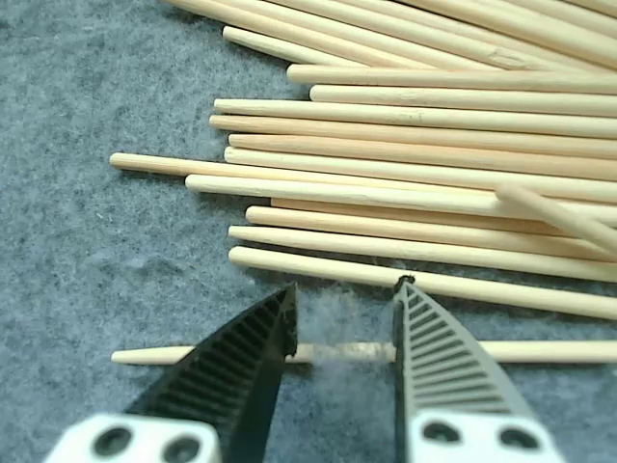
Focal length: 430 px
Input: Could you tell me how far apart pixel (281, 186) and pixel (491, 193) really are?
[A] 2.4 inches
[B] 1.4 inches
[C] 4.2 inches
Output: A
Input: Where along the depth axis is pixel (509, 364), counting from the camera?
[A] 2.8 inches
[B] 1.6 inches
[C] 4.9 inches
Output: C
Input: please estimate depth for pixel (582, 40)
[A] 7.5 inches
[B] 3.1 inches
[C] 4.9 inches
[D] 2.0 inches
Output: C
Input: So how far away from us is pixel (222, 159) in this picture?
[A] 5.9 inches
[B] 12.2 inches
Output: A
